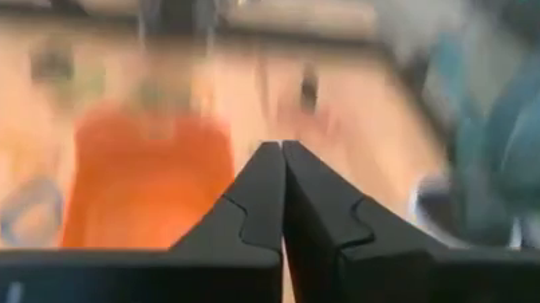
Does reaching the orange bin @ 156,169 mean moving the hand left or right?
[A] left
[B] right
A
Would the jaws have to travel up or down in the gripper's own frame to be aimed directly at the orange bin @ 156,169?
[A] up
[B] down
B
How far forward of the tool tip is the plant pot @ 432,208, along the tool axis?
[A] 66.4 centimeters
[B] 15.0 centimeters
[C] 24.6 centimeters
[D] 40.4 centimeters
C
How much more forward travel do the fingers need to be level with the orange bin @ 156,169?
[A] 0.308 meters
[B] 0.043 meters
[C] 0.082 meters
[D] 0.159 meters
A
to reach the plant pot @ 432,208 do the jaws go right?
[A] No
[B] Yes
B
